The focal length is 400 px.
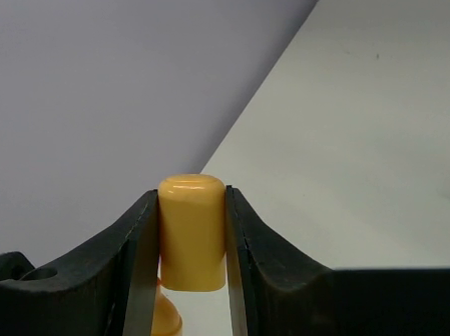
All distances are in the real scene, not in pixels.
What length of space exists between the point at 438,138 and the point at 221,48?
1.133ft

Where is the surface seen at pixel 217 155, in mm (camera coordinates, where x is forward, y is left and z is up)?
(638, 13, 21)

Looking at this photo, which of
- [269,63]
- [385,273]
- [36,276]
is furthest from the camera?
[269,63]

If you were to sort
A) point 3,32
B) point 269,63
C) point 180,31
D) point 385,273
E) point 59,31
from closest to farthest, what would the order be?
1. point 385,273
2. point 3,32
3. point 59,31
4. point 180,31
5. point 269,63

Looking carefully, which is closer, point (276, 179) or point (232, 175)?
point (276, 179)

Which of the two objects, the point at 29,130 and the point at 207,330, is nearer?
the point at 207,330

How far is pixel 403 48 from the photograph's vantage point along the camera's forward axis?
50.7 cm

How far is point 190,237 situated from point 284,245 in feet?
0.155

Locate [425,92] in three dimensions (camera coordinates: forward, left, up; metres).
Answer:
(0.453, -0.227, 0.086)

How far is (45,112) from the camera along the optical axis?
511 mm

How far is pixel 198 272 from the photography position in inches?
5.39

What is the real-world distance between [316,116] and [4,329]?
20.87 inches

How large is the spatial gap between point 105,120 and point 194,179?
1.493ft

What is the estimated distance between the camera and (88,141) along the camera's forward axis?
55.5 centimetres

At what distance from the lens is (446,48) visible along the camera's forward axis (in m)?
0.466

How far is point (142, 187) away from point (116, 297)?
560 mm

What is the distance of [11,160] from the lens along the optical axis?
50.7 cm

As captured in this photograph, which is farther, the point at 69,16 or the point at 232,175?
the point at 232,175

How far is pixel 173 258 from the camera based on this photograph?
135 millimetres

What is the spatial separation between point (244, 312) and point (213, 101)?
589 mm

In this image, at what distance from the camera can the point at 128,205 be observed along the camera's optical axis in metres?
0.622

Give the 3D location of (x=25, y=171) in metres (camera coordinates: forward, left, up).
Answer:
(0.522, 0.269, -0.005)

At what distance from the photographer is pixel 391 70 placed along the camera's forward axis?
501 mm
